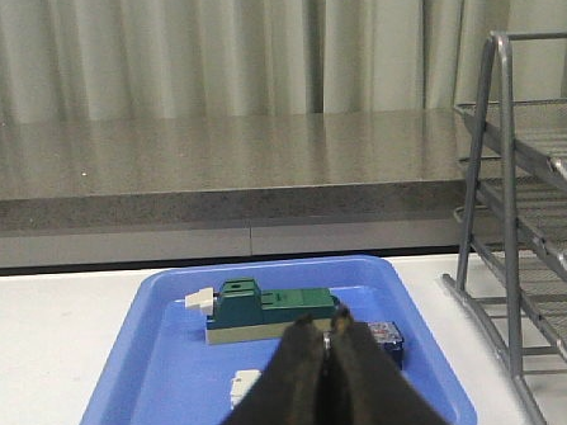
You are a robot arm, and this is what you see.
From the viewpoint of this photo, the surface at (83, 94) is 134 centimeters away.
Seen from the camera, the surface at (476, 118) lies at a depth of 54 centimeters.
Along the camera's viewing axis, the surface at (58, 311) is 67 centimeters out.
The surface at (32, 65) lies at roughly 132 centimeters from the camera.
